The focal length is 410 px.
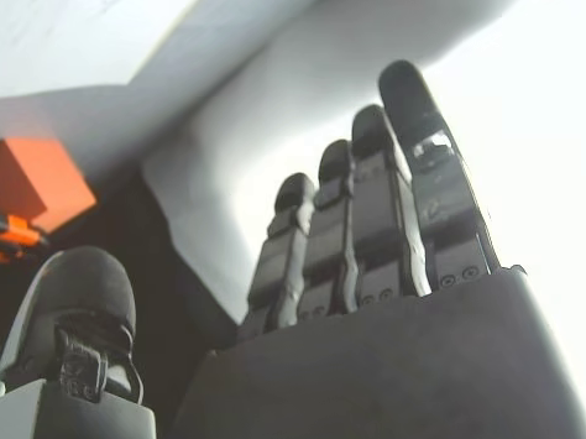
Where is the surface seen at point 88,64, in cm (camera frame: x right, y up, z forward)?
(-12.2, 9.2, 25.1)

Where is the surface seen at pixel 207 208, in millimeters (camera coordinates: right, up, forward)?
(-107, 13, 507)

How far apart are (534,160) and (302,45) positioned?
0.750ft

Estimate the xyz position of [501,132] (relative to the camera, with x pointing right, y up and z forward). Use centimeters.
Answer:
(17.4, 7.2, 34.7)

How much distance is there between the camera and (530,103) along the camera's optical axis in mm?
331

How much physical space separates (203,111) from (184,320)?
28.3 centimetres

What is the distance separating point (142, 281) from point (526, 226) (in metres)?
0.480

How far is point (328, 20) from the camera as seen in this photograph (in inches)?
14.90

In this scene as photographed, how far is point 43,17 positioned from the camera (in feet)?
0.625

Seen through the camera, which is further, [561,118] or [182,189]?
[182,189]

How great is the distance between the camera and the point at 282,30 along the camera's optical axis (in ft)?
1.301

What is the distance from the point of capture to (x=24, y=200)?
29.6 cm

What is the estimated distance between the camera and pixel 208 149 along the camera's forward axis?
48.3cm

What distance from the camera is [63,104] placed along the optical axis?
28.3 centimetres

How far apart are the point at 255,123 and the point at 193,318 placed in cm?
29.0

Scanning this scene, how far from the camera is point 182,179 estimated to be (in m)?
0.517

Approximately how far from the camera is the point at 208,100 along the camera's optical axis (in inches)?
18.19

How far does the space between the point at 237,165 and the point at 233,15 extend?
0.182 m

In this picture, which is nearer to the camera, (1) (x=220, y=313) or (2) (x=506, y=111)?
(2) (x=506, y=111)

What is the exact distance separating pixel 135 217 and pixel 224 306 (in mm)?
180

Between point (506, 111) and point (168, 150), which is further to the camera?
point (168, 150)
